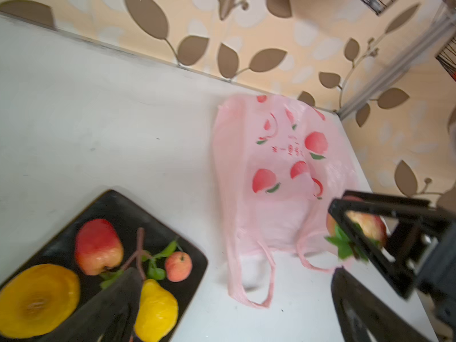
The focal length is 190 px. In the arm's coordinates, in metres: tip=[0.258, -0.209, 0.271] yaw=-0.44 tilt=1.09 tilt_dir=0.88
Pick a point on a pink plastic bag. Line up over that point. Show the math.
Pink plastic bag: at (284, 166)
Where the gripper would land: (168, 294)
Gap right in the picture ~ 0.195 m
Gap up in the picture ~ 0.218 m
Picture right, in the arm's axes = (cos(yaw), sin(yaw)) = (cos(-0.44), sin(-0.44)) = (0.905, -0.426)
Picture up, in the arm's axes = (-sin(yaw), cos(yaw)) = (0.426, 0.905)
Move = gap right * picture right + gap up * picture up = 0.195 * (0.905, -0.426) + 0.218 * (0.426, 0.905) = (0.269, 0.114) m
Goal = tip + move = (0.258, -0.209) + (0.269, 0.114) = (0.527, -0.095) m
Distance to move = sqrt(0.269**2 + 0.114**2) = 0.292 m
Lined up before the move (within 0.02 m)? 0.292 >= 0.02, so no
